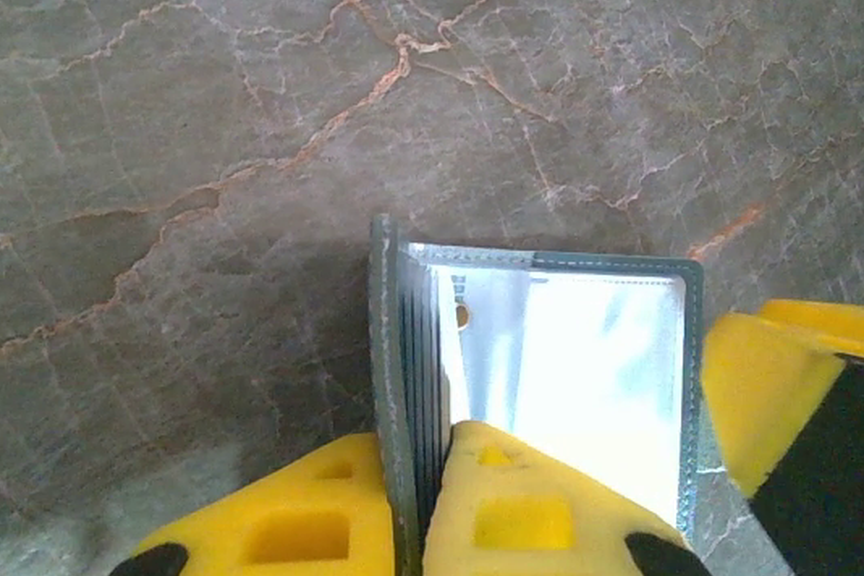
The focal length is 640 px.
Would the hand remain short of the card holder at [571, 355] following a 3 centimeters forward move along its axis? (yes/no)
yes
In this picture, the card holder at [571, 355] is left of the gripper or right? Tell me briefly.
Right for the card holder at [571, 355].
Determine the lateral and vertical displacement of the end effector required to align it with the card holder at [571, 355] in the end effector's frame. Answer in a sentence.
The gripper should go 3.7 centimeters to the right and 2.6 centimeters down.
